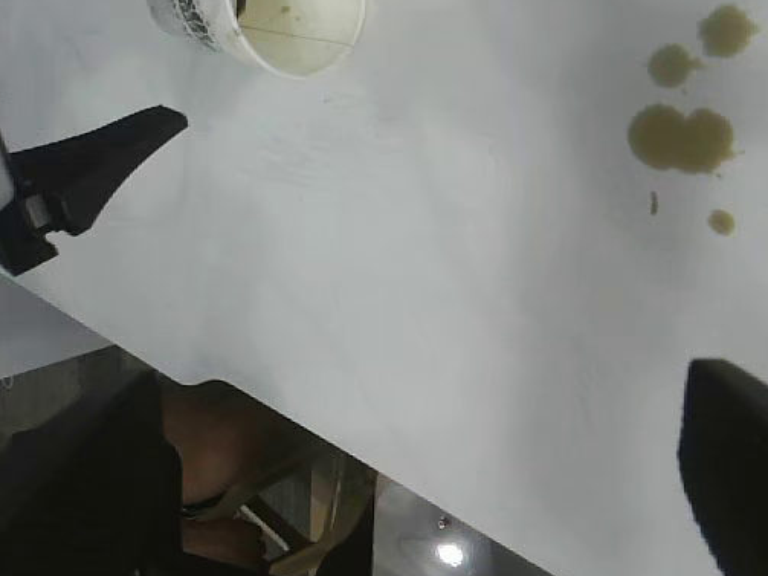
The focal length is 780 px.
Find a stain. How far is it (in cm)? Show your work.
Position in the image: (666, 139)
Opposite edges: (628, 133), (732, 145)
Apparent span = √((732 − 628)² + (145 − 133)²) = 105 px
Physical span ≈ 4.1 cm
Depth = focal length × physical span / apparent span = 780 × 4.1 / 105 = 30.5 cm
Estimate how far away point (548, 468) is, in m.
0.375
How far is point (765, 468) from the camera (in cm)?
9.6
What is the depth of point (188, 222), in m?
0.518
